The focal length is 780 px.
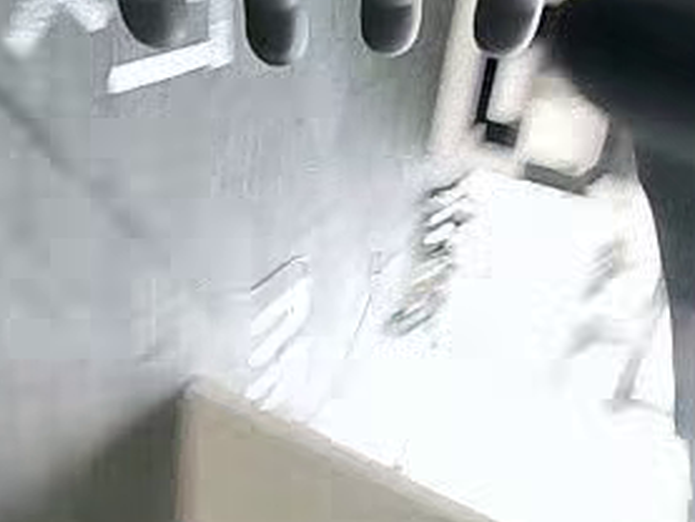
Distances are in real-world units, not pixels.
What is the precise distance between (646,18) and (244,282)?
165.9cm

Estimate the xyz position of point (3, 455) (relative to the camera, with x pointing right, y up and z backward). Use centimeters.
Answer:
(-50.1, -28.2, -120.2)

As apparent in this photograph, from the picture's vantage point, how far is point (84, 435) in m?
1.37

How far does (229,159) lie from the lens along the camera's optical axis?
1.47 meters

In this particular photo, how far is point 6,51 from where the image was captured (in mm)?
929

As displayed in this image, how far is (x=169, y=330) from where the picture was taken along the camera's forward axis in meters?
1.48

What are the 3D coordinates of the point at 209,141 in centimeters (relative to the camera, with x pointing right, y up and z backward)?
(-24.4, 21.2, -138.3)

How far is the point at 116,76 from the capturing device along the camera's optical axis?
1116 millimetres

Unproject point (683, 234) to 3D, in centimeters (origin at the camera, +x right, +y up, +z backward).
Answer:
(3.0, 0.2, -6.8)

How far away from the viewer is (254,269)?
1712 millimetres

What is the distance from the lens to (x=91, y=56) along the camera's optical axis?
105.4 cm

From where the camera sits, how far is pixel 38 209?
1.07 m

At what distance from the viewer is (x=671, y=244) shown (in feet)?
0.23
